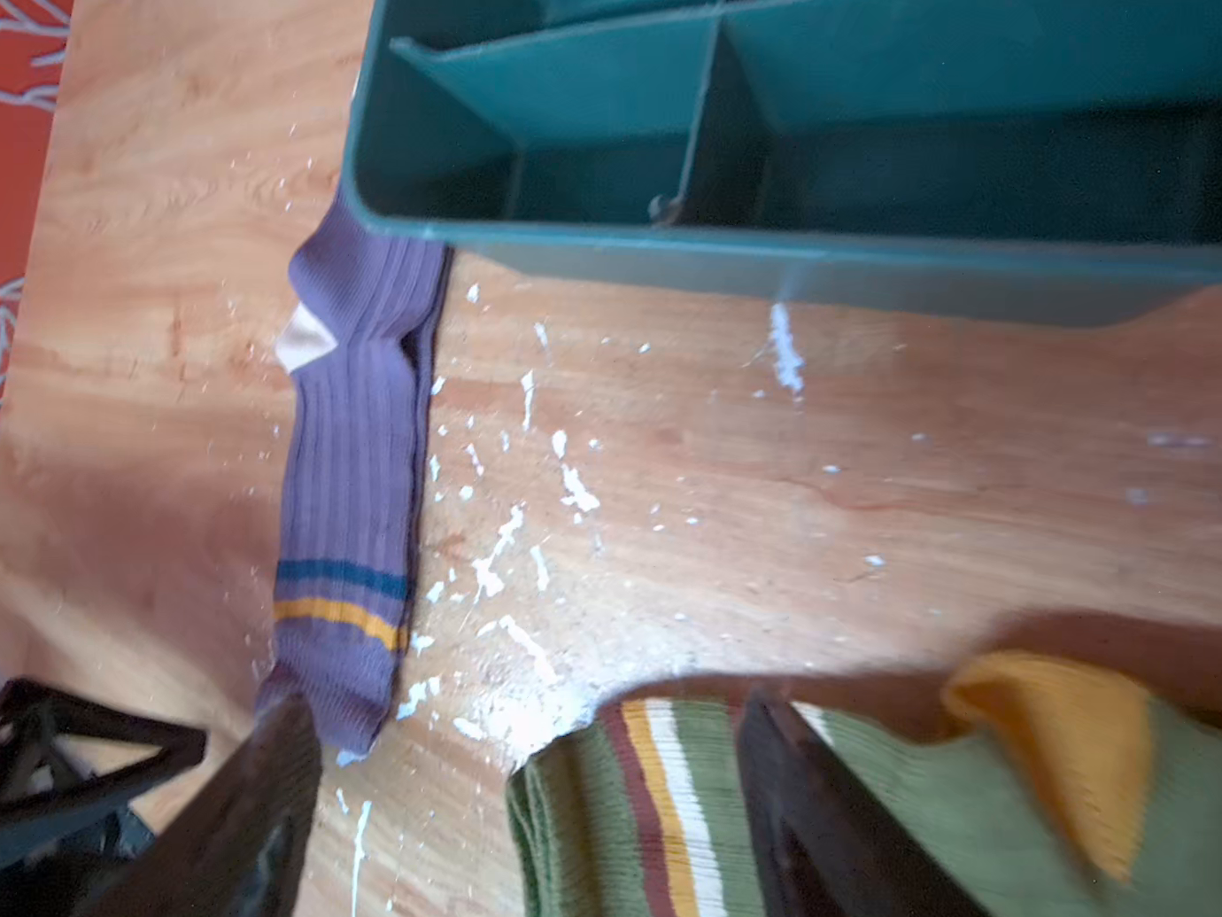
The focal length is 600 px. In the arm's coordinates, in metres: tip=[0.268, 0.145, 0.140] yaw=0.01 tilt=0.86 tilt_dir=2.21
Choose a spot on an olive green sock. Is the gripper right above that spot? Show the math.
Olive green sock: pixel (621, 823)
Spot straight below the gripper: (739, 606)
Error right in the image ≈ -0.040 m
Error up in the image ≈ -0.066 m
Image right, in the arm's axes = (cos(yaw), sin(yaw)) = (cos(0.01), sin(0.01)) = (1.000, 0.010)
Image up, in the arm's axes = (-sin(yaw), cos(yaw)) = (-0.010, 1.000)
Move = error right * image right + error up * image up = -0.040 * (1.000, 0.010) + (-0.066) * (-0.010, 1.000) = (-0.039, -0.066) m
Goal = tip + move = (0.268, 0.145) + (-0.039, -0.066) = (0.229, 0.079) m
Distance to move = sqrt((-0.039)^2 + (-0.066)^2) = 0.077 m
Lined up (within 0.02 m)? 0.077 >= 0.02, so no
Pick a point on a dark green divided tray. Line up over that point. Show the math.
Dark green divided tray: pixel (714, 243)
Spot straight below the gripper: (739, 606)
Error right in the image ≈ 0.023 m (as if seen from straight overhead; perspective puts the point's pixel left of the landing spot)
Error up in the image ≈ 0.084 m
Image right, in the arm's axes = (cos(yaw), sin(yaw)) = (cos(0.01), sin(0.01)) = (1.000, 0.010)
Image up, in the arm's axes = (-sin(yaw), cos(yaw)) = (-0.010, 1.000)
Move = error right * image right + error up * image up = 0.023 * (1.000, 0.010) + 0.084 * (-0.010, 1.000) = (0.022, 0.084) m
Goal = tip + move = (0.268, 0.145) + (0.022, 0.084) = (0.290, 0.229) m
Distance to move = sqrt(0.022^2 + 0.084^2) = 0.087 m
Lined up before moving (within 0.02 m)? 0.087 >= 0.02, so no
